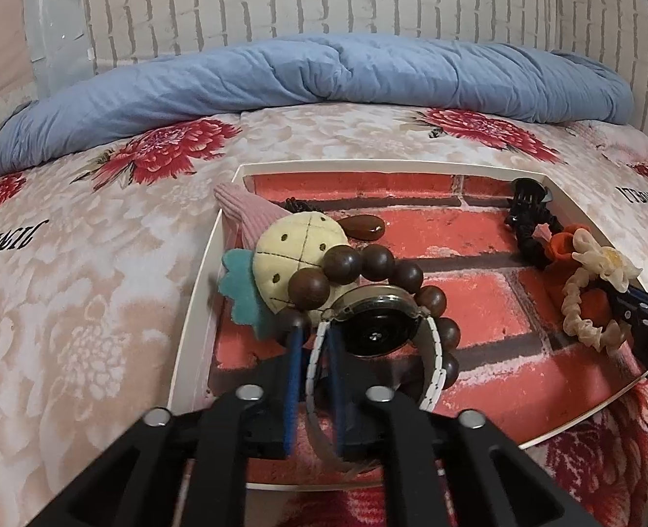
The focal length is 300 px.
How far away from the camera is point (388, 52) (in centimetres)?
52.4

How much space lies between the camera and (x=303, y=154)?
1.132 ft

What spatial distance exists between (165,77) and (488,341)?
0.665 m

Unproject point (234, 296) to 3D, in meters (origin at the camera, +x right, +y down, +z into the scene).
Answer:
(-0.043, 0.016, 0.142)

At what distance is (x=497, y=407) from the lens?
0.410ft

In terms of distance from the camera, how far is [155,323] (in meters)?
0.164

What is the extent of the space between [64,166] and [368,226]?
0.634 meters

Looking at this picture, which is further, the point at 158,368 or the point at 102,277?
the point at 102,277

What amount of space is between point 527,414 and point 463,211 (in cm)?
18.6

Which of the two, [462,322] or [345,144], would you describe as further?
[345,144]

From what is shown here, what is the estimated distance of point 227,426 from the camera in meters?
0.062

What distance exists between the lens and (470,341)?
0.512 feet

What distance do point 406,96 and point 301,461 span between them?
0.616m

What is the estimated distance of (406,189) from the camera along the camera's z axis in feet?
0.885

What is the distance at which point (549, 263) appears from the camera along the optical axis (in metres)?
0.187

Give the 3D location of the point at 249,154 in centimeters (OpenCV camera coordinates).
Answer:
(-9.3, -13.7, 35.4)

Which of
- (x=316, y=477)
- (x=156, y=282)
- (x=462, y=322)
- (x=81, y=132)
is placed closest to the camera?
(x=316, y=477)

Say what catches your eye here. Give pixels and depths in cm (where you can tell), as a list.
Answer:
- shallow white-rimmed tray (200,293): 14.7 cm
- plush toy (294,249): 14.4 cm
- wristwatch (380,328): 12.3 cm
- brown bead bracelet (363,263)
